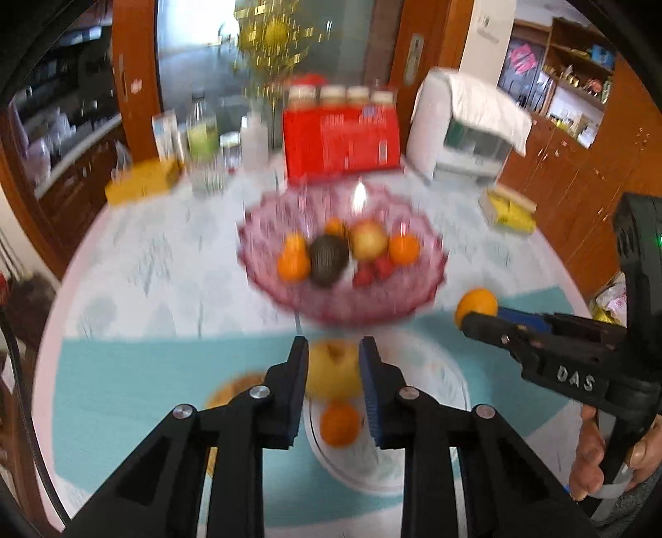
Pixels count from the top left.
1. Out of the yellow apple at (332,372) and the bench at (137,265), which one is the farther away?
bench
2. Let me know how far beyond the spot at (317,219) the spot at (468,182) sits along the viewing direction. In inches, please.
6.7
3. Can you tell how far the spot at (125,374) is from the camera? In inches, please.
9.1
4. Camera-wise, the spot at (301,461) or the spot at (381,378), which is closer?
spot at (381,378)
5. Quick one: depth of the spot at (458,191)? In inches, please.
22.6
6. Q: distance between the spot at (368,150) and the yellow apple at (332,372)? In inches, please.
18.4
